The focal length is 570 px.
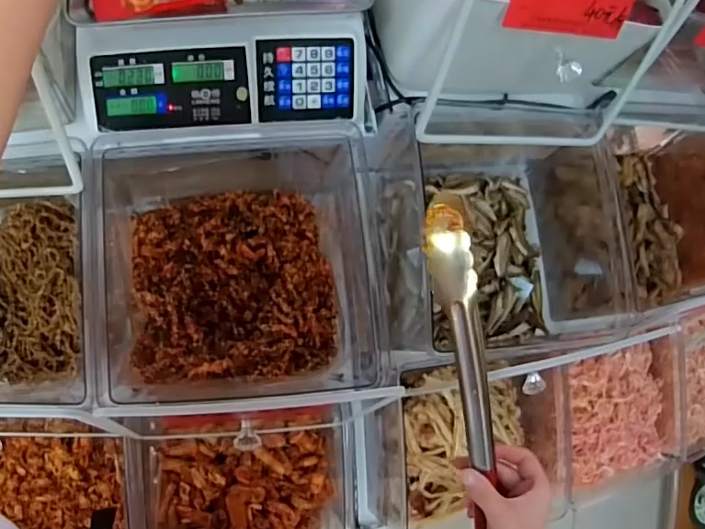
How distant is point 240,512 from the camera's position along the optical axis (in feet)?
2.497

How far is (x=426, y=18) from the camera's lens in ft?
1.818

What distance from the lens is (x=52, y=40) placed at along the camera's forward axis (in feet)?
1.766

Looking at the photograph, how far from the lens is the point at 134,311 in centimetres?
63.7

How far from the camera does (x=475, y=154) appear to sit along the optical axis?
2.826 feet

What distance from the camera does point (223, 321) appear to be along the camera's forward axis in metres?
0.691
